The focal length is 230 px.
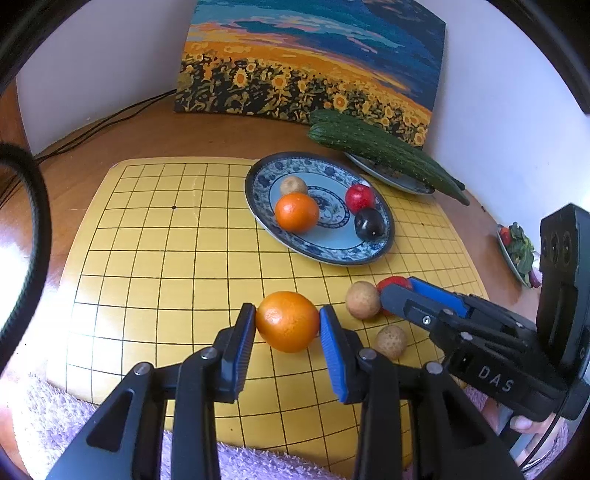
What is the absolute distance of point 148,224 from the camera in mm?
156

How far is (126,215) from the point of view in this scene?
0.508 feet

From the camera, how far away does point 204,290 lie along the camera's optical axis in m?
0.140

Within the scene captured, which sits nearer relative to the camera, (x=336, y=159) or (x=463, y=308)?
(x=463, y=308)

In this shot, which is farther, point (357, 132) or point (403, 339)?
point (357, 132)

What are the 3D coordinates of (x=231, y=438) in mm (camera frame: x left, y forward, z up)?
(30, 91, -104)

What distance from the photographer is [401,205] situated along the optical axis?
26.0 centimetres

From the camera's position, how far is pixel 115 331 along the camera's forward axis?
0.106 m

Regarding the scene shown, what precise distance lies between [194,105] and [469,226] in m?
0.519

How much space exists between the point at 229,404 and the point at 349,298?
4.00 inches

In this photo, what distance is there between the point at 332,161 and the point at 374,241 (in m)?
0.112

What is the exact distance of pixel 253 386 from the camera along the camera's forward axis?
4.44 inches

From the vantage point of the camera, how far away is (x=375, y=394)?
0.183 ft

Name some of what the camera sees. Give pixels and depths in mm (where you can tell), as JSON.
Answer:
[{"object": "dark plum", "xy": [368, 224], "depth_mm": 179}, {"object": "red apple", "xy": [392, 280]}, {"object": "sunflower painting", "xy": [306, 62], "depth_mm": 271}, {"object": "purple towel", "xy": [55, 417]}, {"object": "blue patterned plate", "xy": [333, 254], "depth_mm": 174}, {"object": "loose orange", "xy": [287, 321], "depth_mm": 108}]

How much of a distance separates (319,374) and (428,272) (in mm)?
160

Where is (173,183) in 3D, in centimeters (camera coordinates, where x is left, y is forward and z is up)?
(10.5, 18.7, 6.4)

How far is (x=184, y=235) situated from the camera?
160 millimetres

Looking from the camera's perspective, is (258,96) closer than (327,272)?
No
